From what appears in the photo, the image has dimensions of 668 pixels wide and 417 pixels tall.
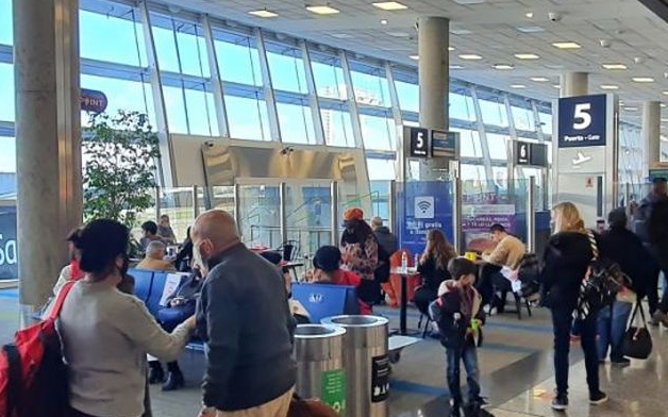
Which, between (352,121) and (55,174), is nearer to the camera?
(55,174)

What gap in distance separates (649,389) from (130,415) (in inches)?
196

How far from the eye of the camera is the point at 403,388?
669cm

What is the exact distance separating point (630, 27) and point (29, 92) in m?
14.0

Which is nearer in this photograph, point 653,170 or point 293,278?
point 293,278

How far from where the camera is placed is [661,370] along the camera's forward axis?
7.25m

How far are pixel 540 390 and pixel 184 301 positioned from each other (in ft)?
10.0

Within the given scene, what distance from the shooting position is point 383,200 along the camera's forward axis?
1360cm

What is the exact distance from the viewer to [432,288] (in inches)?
348

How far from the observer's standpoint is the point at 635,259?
7.07 meters

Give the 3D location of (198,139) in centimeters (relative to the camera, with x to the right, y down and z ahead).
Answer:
(-307, -152, 1741)

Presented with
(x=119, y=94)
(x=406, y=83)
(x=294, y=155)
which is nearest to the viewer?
(x=119, y=94)

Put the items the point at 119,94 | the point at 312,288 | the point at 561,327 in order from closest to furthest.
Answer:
1. the point at 561,327
2. the point at 312,288
3. the point at 119,94

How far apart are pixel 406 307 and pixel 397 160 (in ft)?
43.7

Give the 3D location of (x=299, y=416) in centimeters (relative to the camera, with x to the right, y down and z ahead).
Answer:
(-16, 93, 349)

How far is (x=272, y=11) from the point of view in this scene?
17.6m

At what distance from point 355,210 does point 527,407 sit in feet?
13.3

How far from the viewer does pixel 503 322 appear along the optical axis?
33.5ft

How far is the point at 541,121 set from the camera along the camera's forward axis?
3659 cm

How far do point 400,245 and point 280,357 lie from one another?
32.2 ft

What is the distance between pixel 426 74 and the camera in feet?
58.2

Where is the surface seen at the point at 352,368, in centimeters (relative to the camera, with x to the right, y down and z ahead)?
(9, 93, 460)

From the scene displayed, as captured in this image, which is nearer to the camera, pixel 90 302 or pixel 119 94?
pixel 90 302
